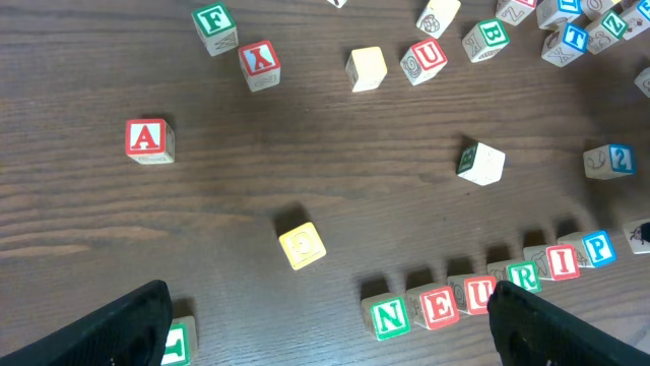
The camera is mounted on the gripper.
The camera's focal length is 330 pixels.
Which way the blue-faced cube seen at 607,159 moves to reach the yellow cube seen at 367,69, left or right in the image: left.
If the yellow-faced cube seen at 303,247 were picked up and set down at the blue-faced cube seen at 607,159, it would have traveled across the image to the right.
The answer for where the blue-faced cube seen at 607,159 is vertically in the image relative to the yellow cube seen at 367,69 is down.
